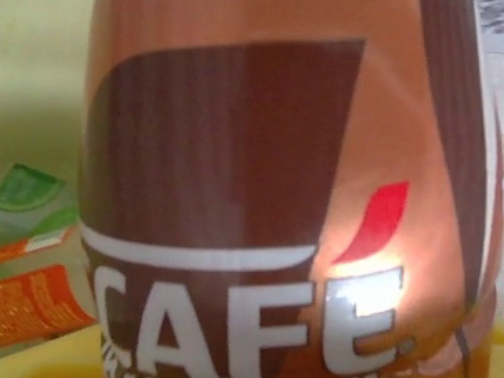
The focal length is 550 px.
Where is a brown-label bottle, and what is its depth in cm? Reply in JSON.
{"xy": [293, 213], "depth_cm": 5.1}
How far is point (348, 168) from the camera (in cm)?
5.2
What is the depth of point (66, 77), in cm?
32.4
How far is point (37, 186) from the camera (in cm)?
36.0
